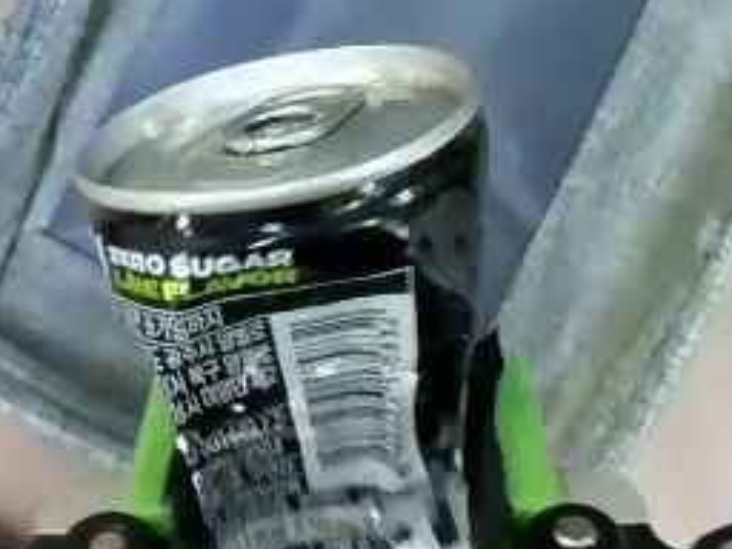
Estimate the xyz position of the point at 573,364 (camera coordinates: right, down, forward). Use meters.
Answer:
(0.073, 0.033, 0.363)

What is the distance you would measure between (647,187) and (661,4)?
0.221 feet

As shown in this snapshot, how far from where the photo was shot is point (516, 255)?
1.210 feet

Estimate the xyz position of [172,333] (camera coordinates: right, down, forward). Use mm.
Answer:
(-21, 7, 112)

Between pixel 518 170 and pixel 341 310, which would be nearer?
pixel 341 310

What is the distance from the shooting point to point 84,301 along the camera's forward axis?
13.84 inches

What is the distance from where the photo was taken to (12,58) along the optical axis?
280 millimetres

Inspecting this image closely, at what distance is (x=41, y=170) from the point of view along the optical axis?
332mm

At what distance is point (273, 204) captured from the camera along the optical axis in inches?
4.20

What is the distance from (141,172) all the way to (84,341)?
253 mm

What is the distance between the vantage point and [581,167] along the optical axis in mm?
366

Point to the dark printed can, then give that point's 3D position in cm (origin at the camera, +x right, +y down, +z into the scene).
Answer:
(287,361), at (-0.8, 1.0, 11.3)

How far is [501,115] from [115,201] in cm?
26.7

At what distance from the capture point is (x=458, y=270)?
0.389ft

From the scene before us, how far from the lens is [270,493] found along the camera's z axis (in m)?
0.119

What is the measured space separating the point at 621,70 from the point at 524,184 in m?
0.055
